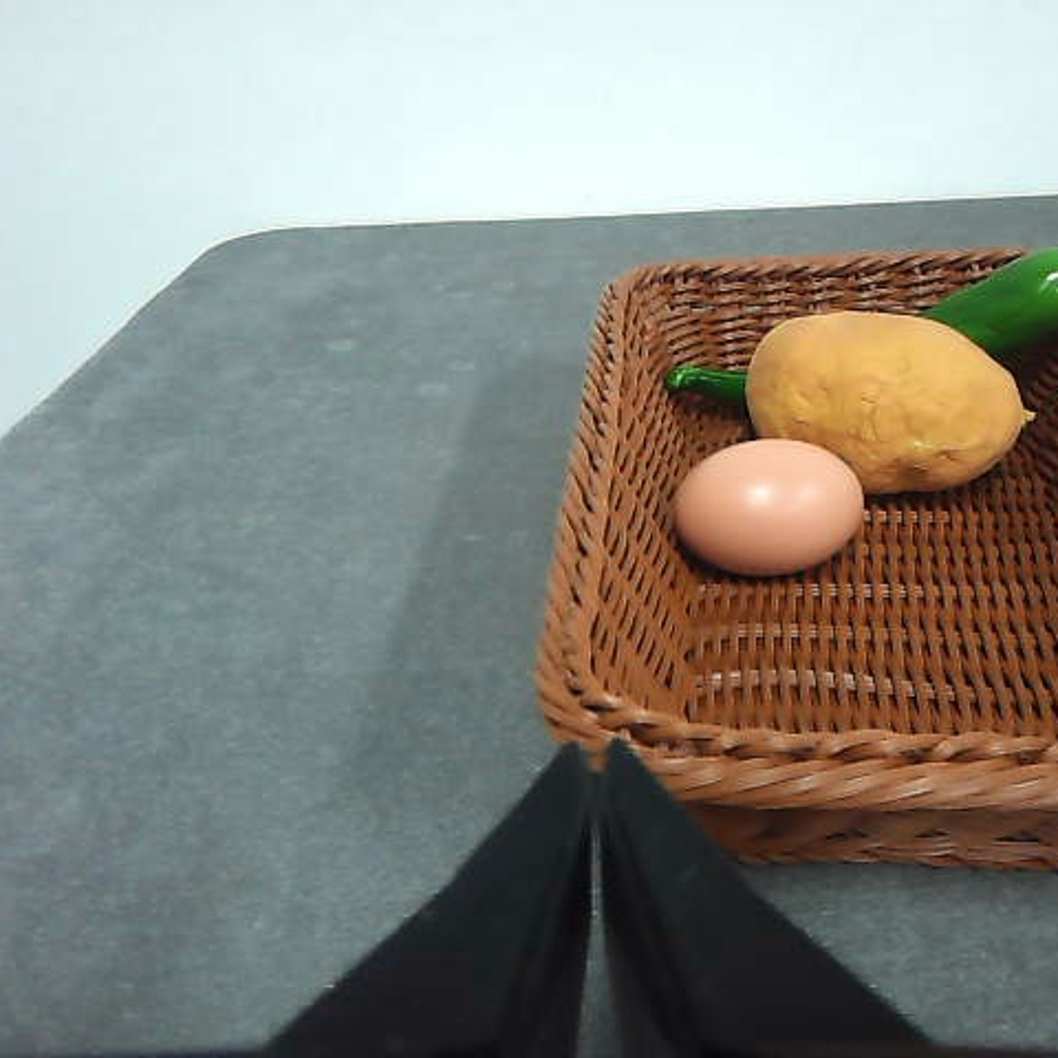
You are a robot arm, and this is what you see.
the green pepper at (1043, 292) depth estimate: 14.3 in
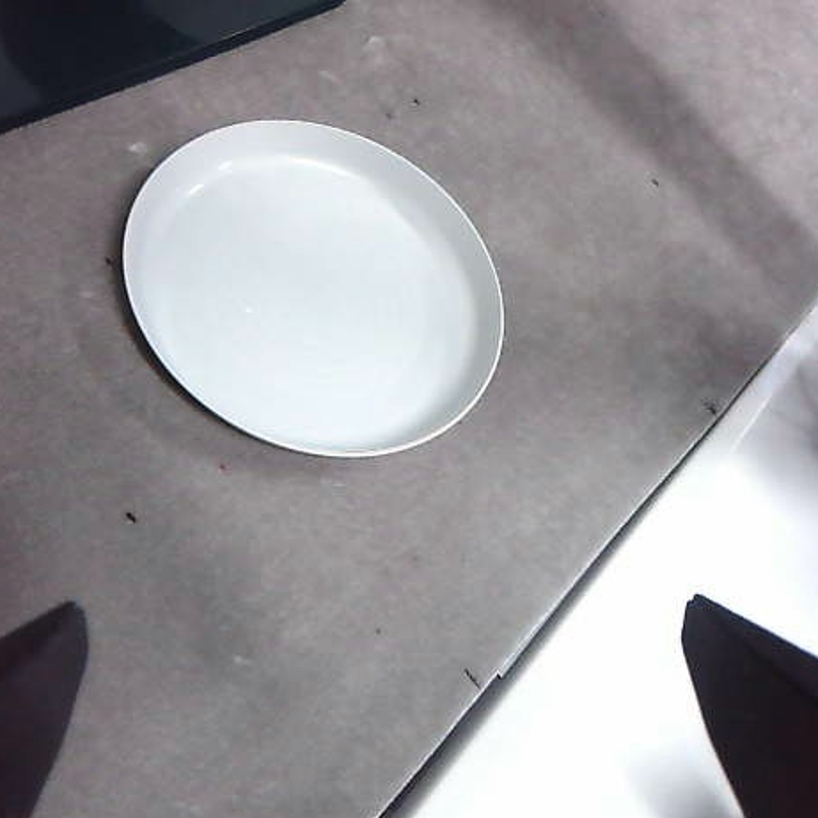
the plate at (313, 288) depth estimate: 15.7 in
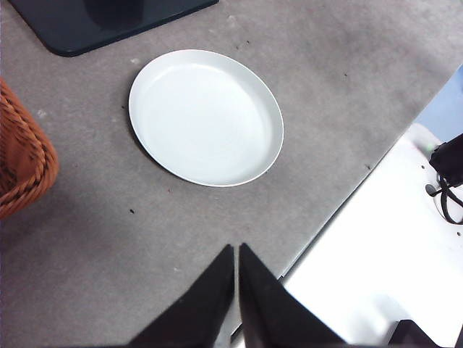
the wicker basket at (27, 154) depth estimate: 10.4 in
